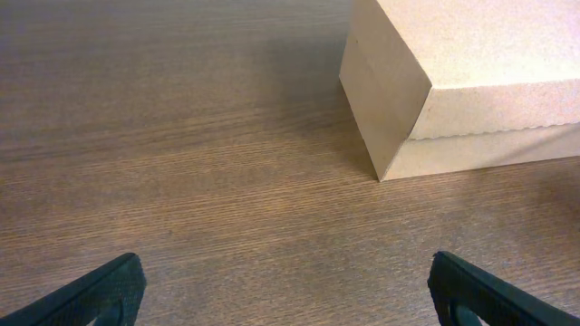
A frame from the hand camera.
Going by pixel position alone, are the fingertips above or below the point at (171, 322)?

above

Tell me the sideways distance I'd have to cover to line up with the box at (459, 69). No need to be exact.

10 cm right

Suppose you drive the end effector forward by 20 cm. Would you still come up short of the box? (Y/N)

N

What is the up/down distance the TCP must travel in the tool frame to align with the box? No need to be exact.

5 cm up

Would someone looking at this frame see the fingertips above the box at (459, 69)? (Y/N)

N

